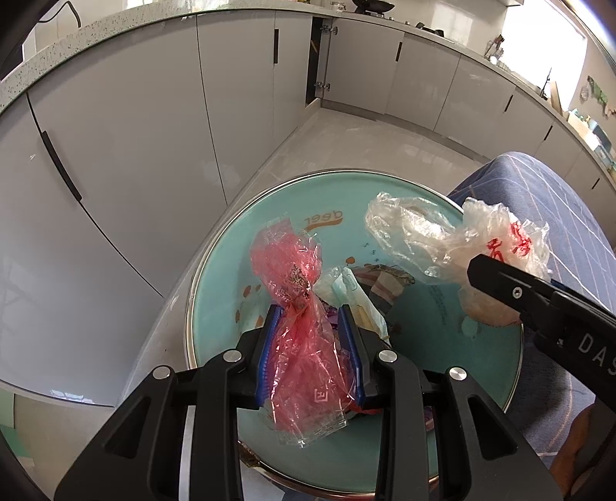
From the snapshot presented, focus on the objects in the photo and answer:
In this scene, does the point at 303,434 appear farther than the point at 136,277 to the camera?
No

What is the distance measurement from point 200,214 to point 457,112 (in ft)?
5.405

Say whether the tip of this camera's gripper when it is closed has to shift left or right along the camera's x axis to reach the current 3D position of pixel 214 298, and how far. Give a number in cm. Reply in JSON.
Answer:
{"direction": "left", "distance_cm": 5.6}

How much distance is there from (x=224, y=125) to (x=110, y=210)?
423 millimetres

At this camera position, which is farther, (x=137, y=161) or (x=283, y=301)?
(x=137, y=161)

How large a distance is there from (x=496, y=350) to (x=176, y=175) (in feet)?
2.159

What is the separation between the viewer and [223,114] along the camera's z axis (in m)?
0.576

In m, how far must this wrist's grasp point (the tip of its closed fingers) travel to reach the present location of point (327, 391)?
0.052

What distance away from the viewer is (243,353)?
0.078 metres

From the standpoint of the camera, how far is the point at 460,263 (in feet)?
0.341

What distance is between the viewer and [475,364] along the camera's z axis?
132mm

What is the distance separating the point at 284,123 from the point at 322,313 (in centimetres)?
112.4

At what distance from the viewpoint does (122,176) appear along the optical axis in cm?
34.3

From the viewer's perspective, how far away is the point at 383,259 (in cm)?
24.8

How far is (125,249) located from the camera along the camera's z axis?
41.5cm

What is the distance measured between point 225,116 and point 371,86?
3.870 feet

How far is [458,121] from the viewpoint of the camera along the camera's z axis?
1.205 meters

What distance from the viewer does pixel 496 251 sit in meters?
0.091

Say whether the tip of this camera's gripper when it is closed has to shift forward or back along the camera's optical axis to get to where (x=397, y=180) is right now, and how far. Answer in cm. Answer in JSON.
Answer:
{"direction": "forward", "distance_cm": 4.7}

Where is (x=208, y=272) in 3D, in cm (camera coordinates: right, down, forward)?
(-5.9, 1.1, 13.2)

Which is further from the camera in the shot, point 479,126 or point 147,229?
point 479,126

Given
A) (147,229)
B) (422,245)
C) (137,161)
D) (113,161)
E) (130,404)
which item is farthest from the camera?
(147,229)

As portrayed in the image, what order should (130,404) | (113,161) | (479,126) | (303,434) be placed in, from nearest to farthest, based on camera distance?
(130,404), (303,434), (113,161), (479,126)

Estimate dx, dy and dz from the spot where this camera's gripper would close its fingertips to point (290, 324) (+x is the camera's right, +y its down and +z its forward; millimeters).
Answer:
(-8, -2, -24)

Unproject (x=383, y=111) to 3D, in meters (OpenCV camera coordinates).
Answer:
(0.522, -0.991, 1.388)

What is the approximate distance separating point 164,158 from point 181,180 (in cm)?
9.8

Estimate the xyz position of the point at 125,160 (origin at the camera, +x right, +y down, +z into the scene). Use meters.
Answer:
(-0.356, -0.180, 0.334)
